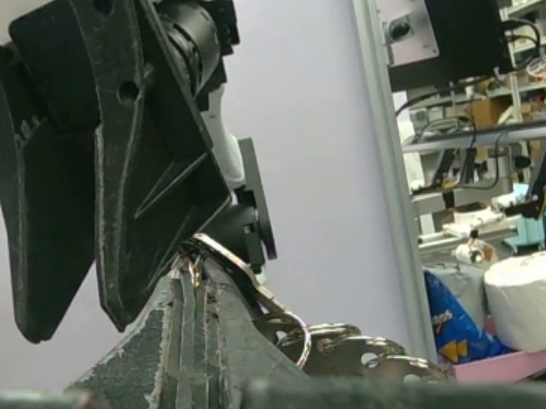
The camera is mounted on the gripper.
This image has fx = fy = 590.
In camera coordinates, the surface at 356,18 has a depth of 82.3 cm.
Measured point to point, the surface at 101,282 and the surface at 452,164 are 100.6 cm apart.
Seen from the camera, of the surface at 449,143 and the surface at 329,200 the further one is the surface at 449,143.
